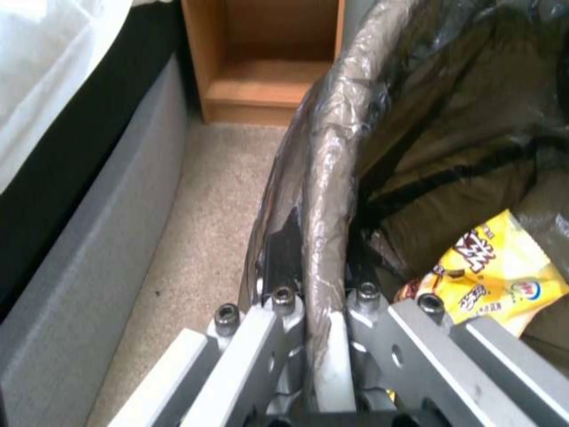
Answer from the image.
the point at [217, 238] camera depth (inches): 26.8
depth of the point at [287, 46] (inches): 40.6
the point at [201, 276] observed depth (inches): 24.8
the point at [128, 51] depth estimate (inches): 21.7
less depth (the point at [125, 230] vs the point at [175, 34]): point at [125, 230]
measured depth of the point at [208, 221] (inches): 27.8
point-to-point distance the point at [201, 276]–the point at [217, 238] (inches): 3.1
